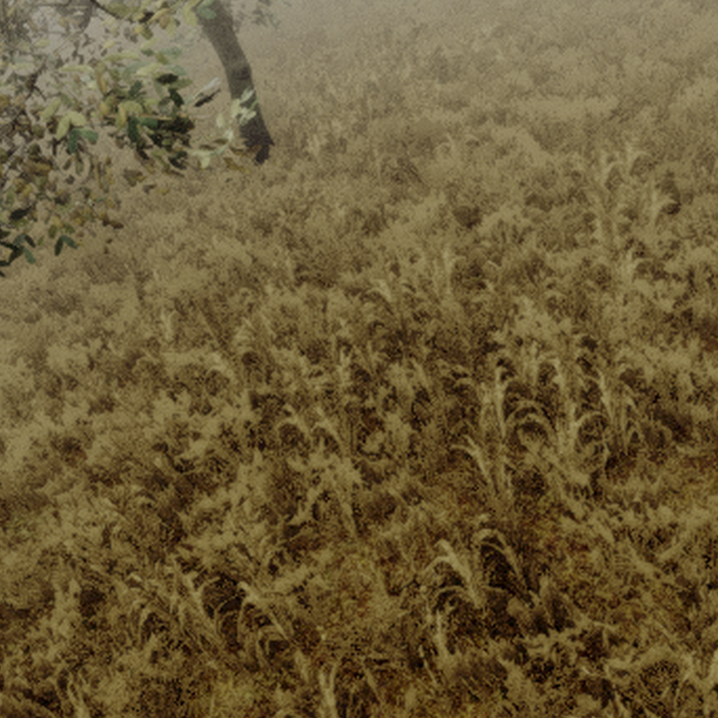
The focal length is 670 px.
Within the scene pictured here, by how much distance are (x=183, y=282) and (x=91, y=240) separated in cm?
226

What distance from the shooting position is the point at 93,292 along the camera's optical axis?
306 inches

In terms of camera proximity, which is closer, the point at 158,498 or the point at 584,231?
the point at 158,498

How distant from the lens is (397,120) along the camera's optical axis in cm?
870

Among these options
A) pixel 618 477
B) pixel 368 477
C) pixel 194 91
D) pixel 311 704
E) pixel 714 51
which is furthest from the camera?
pixel 194 91

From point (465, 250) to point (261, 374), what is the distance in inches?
85.9

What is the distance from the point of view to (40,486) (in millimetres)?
5978

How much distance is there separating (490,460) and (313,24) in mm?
13564

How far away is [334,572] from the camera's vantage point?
421 centimetres

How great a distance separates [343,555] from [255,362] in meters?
2.38

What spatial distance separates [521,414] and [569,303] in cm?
108

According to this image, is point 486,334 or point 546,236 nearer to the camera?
point 486,334

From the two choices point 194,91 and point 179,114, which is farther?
point 194,91

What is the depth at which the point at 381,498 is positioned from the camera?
15.6 ft

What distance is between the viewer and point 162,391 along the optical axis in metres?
5.52

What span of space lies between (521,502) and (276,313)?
2733 millimetres

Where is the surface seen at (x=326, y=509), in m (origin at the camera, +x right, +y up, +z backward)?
(-0.23, -0.91, -4.54)

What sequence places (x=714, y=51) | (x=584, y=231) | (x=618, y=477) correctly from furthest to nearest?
(x=714, y=51) → (x=584, y=231) → (x=618, y=477)

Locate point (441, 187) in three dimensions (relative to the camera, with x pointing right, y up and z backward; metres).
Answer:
(0.88, 1.86, -7.03)

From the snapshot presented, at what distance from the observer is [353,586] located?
4.47 meters

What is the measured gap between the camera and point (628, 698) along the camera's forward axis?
12.0 ft

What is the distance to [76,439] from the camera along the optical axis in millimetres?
6337

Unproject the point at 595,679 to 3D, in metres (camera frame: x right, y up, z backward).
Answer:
(1.09, -1.45, -3.55)
